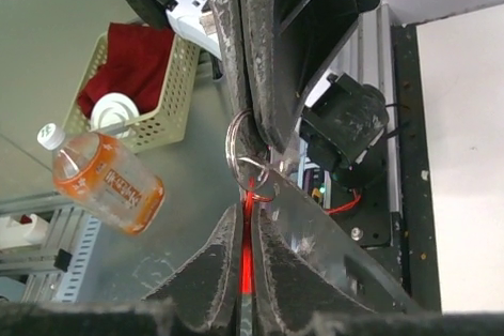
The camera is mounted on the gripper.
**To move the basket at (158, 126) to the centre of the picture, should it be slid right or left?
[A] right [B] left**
A

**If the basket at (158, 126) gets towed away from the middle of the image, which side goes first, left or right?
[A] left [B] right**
A

